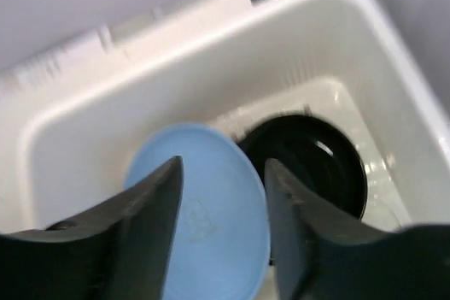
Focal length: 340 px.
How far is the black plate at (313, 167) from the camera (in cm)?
33.5
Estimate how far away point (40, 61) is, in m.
0.578
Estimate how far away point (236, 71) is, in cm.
33.7
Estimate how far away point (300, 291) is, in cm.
7.5
